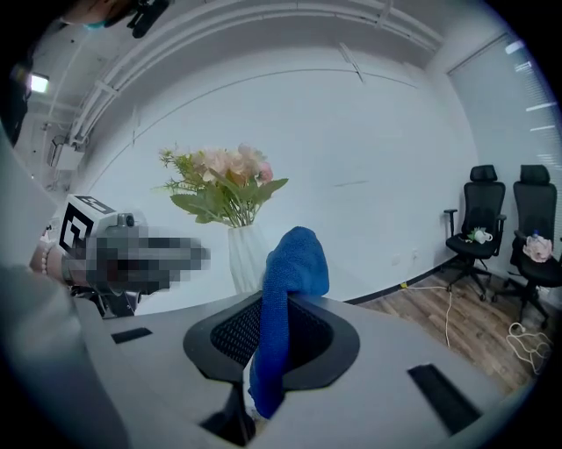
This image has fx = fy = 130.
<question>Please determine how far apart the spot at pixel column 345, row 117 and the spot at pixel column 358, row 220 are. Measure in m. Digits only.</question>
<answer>0.782</answer>
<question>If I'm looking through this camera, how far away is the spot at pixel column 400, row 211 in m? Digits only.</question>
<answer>0.857</answer>
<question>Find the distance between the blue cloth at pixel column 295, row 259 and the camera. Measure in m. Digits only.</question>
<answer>0.104</answer>
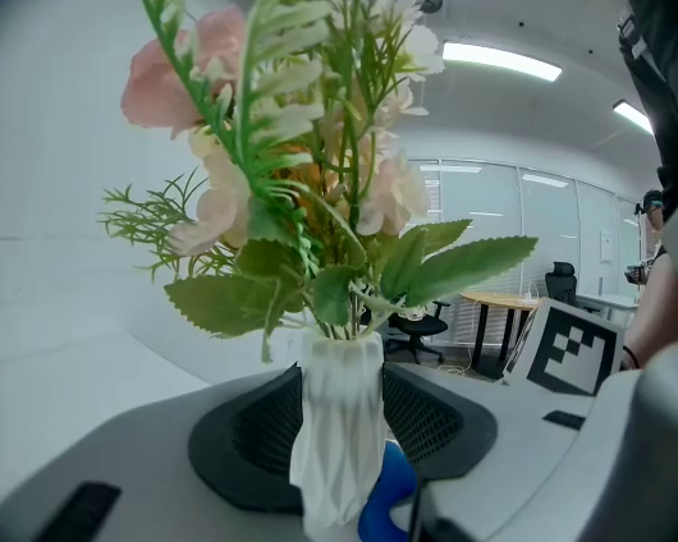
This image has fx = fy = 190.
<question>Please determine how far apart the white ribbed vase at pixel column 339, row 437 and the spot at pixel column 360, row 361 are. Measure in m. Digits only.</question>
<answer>0.047</answer>
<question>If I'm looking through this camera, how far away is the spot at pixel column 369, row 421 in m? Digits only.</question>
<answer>0.087</answer>
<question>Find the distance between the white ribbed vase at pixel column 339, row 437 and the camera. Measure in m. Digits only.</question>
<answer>0.084</answer>
